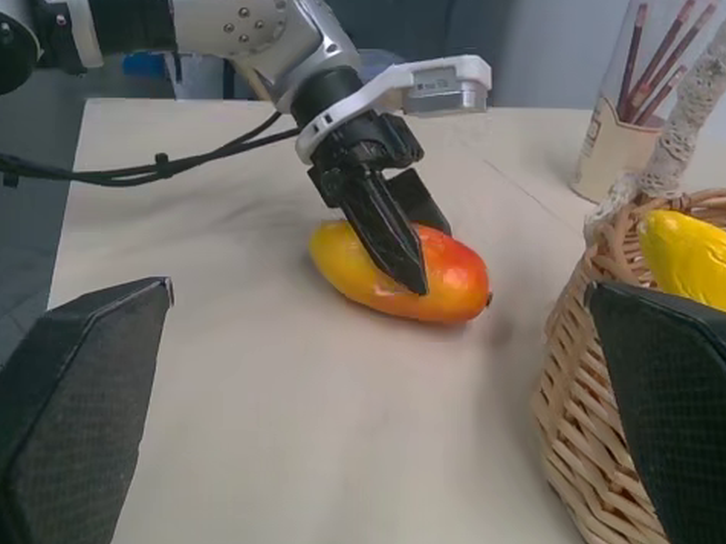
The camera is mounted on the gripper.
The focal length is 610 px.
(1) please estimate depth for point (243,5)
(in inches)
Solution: 12.0
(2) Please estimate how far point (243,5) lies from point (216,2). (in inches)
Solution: 0.6
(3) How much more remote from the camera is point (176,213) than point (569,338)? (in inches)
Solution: 6.4
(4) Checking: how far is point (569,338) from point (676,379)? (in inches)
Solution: 7.1
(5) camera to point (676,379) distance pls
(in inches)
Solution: 3.1
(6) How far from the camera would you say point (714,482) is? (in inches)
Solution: 2.8
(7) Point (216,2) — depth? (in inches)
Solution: 11.8
